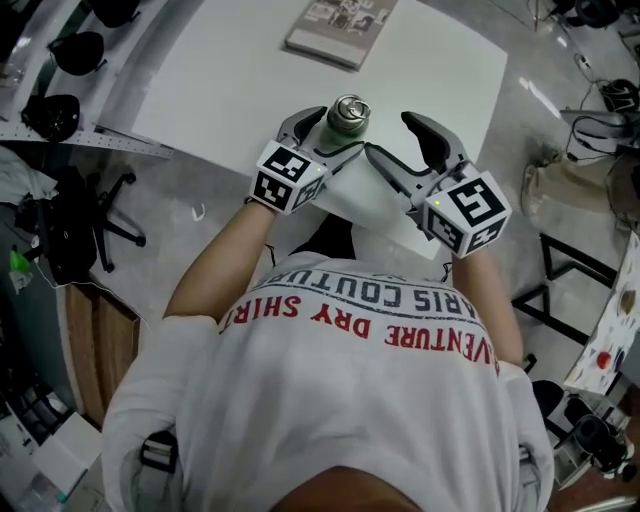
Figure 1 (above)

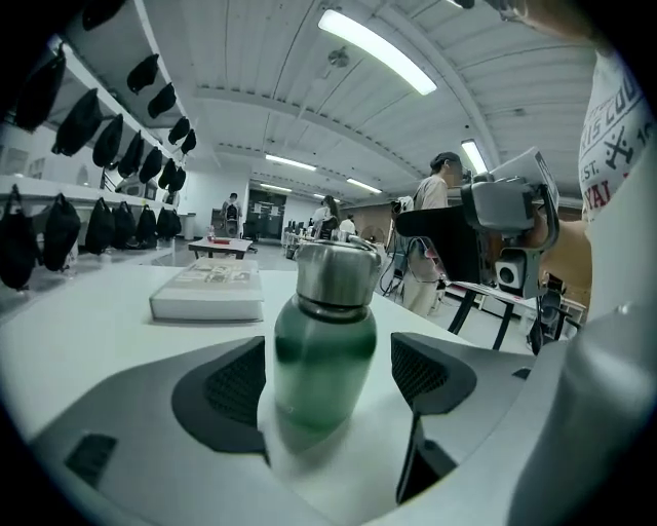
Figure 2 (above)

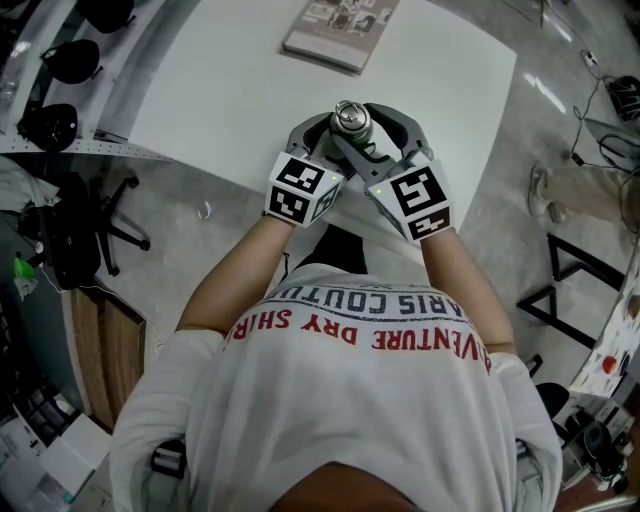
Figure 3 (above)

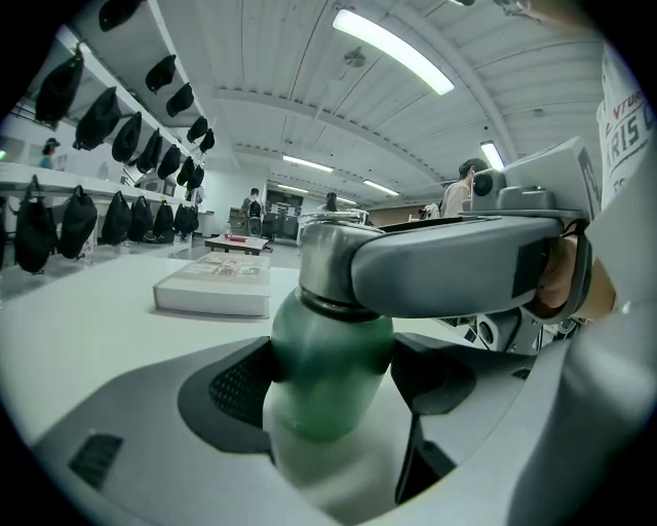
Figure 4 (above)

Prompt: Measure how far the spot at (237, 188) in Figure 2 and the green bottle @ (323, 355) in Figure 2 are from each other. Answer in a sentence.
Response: It comes to 5.42 m.

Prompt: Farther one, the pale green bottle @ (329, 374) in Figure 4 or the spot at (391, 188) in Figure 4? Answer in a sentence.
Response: The spot at (391, 188) in Figure 4 is farther.

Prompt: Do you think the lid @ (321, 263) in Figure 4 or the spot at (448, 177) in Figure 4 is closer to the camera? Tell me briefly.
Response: the lid @ (321, 263) in Figure 4

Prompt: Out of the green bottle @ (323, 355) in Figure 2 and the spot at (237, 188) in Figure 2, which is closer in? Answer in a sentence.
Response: I'd say the green bottle @ (323, 355) in Figure 2.

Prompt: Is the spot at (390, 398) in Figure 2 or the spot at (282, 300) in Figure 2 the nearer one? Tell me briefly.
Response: The spot at (390, 398) in Figure 2.

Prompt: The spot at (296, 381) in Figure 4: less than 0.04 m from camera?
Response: no

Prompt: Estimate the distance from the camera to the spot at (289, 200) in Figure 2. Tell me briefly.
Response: Close to 5.01 m.

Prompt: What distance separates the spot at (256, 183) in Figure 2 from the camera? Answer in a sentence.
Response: I'd estimate 4.54 m.

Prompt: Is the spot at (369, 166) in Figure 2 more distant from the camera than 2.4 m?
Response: yes

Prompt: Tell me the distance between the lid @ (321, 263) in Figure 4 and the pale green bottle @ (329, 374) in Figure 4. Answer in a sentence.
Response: They're about 0.06 m apart.

